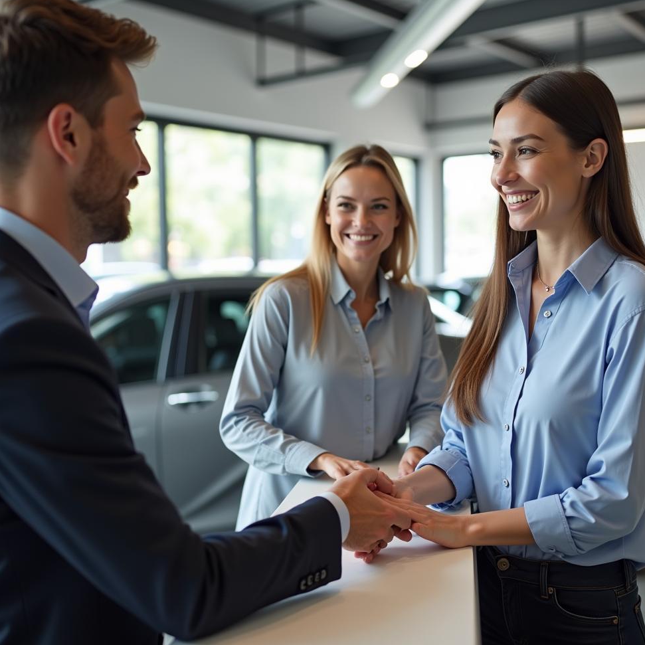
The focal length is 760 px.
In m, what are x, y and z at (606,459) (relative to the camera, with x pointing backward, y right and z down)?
(-1.35, 0.50, 0.24)

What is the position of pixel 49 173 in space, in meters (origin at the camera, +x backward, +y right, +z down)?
(-1.05, -0.38, -0.21)

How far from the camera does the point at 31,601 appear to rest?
956 mm

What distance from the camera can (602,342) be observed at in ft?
4.62

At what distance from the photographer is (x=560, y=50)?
869 centimetres

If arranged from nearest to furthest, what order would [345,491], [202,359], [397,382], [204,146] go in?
[345,491], [397,382], [202,359], [204,146]

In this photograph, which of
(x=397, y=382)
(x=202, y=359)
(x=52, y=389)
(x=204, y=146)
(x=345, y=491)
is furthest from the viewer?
(x=204, y=146)

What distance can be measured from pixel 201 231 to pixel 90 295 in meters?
6.60

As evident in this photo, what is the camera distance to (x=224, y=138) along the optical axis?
772cm

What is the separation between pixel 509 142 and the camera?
159 centimetres

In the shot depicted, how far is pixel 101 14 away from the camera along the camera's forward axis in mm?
1122

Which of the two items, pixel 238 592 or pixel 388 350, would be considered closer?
pixel 238 592

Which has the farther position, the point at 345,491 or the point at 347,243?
the point at 347,243

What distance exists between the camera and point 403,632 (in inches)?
42.5

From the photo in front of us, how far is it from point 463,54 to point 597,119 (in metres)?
8.12

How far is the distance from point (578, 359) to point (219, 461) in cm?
240

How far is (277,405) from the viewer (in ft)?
6.98

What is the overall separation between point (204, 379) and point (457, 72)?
24.9ft

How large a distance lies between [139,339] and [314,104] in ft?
17.8

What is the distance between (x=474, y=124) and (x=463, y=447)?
28.2ft

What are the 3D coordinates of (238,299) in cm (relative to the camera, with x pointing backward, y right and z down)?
(-382, -42, -11)

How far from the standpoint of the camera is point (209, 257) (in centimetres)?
774

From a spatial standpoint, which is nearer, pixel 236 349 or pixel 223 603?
pixel 223 603
